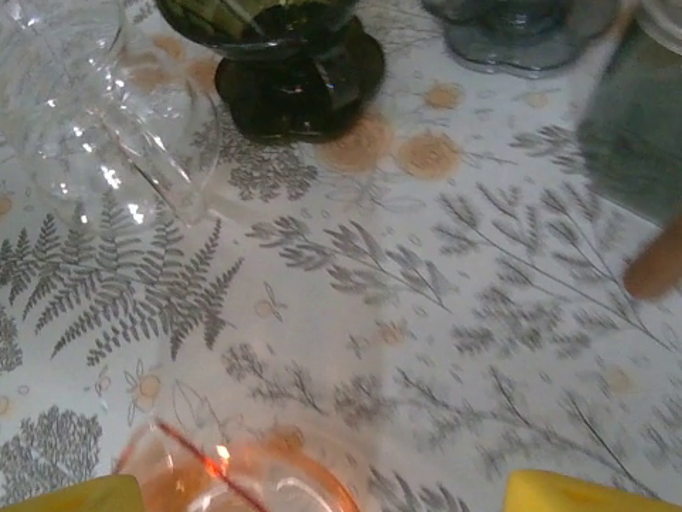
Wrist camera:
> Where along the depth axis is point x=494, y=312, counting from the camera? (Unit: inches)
10.0 in.
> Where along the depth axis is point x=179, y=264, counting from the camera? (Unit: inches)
11.3 in.
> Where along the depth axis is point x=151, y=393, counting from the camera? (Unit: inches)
10.3 in.
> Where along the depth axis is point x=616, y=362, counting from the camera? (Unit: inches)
9.4 in.
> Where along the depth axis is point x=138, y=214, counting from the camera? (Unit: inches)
11.8 in.
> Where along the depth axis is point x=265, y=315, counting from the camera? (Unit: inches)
10.6 in.
